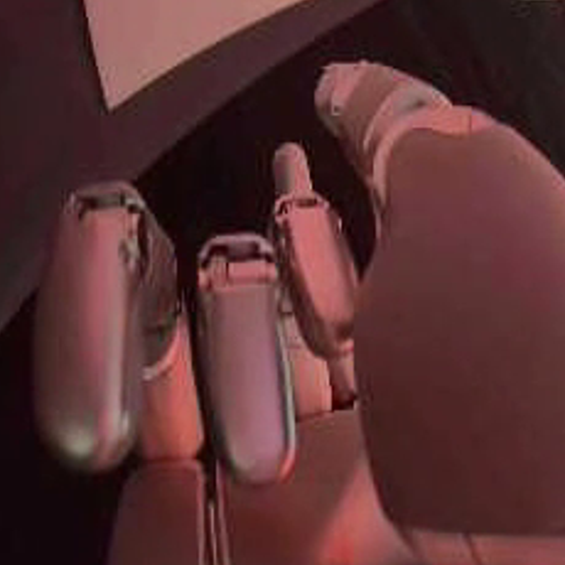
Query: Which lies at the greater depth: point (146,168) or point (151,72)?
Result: point (146,168)
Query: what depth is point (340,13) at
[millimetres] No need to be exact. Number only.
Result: 338
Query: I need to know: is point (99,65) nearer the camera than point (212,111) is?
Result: yes
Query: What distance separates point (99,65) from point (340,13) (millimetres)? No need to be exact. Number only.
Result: 293
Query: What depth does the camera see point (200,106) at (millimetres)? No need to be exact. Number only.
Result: 294
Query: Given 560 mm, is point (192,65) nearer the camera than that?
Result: yes
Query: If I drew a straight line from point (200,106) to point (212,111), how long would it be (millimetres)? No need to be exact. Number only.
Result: 20
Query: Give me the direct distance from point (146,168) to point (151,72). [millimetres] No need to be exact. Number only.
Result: 99
